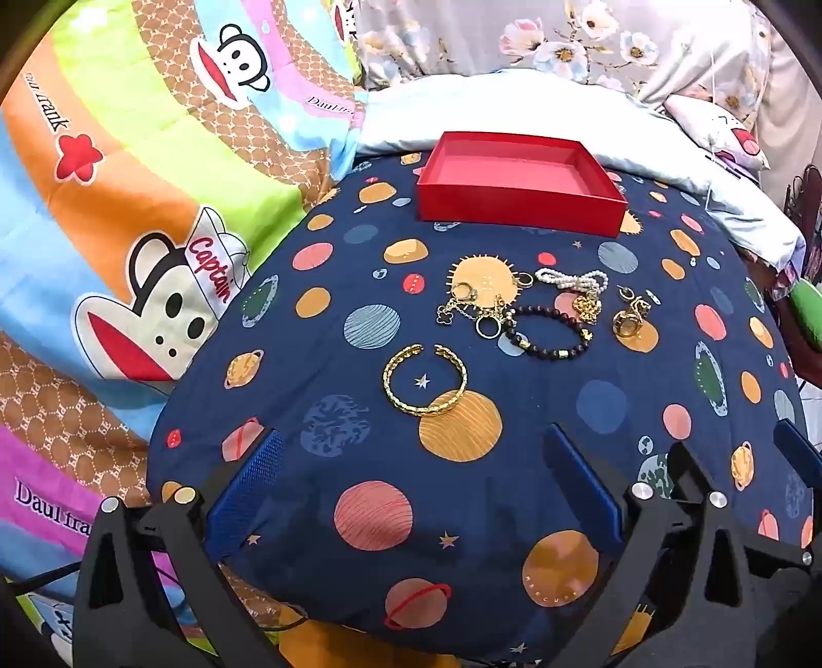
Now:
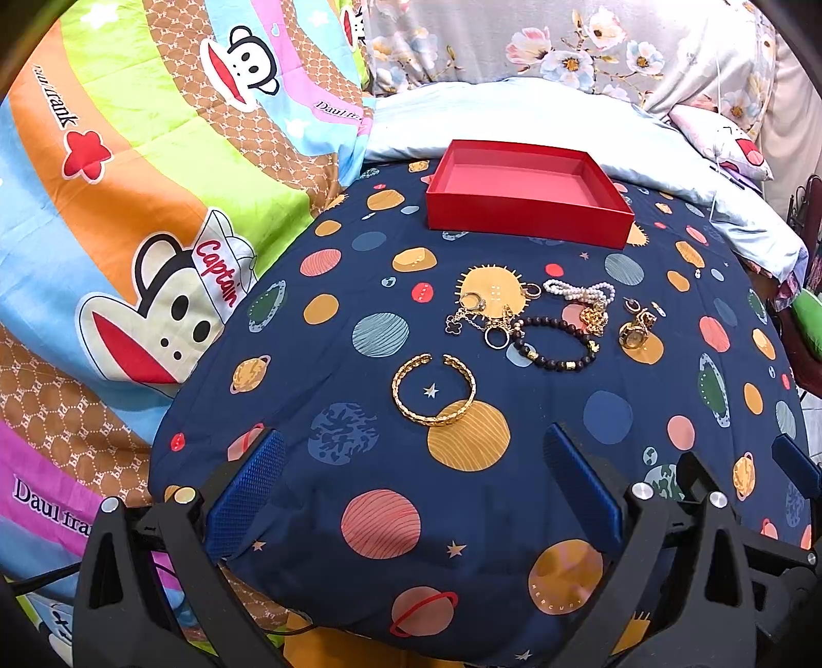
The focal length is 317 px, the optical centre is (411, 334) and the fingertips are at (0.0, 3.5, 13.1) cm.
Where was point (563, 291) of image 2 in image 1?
[556, 279]
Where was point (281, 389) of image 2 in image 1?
[274, 383]
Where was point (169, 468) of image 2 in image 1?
[166, 465]
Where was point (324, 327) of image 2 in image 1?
[317, 320]
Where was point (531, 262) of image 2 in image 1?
[523, 252]
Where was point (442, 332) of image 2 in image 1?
[433, 322]
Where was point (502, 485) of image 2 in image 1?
[495, 475]
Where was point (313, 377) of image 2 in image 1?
[305, 370]
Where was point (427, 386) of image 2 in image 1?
[418, 377]
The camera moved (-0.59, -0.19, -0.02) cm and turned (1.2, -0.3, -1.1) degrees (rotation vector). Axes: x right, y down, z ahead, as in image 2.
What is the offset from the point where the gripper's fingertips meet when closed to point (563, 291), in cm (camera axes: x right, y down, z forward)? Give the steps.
Match in image 1: (556, 279)
Lens distortion: small
With the camera's turn undone = (556, 279) rotated by (-1.2, 0.3, 1.1) degrees = (558, 288)
Disparity in x = 558 - 563 = -5 px, too small to triangulate
Depth by eye ≈ 26.4 cm
Right of the camera ≈ 13.9 cm
Down from the camera ≈ -3.9 cm
Offset = (right, down, depth) - fingertips = (13.9, -3.9, 26.4) - (0.0, 3.5, 13.1) = (13.9, -7.4, 13.3) cm
If I closed now, would that point be between the fingertips? no
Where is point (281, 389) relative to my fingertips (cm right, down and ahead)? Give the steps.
Match in image 1: (274, 383)
Lens distortion: small
With the camera's turn undone = (274, 383) rotated by (-1.2, 0.3, 1.1) degrees = (275, 387)
Disparity in x = 275 - 281 = -6 px, too small to triangulate
Depth by eye ≈ 23.8 cm
Right of the camera ≈ -10.5 cm
Down from the camera ≈ 4.5 cm
Offset = (right, down, depth) - fingertips = (-10.5, 4.5, 23.8) - (0.0, 3.5, 13.1) = (-10.5, 1.0, 10.7) cm
If I closed now, would that point be between the fingertips? no
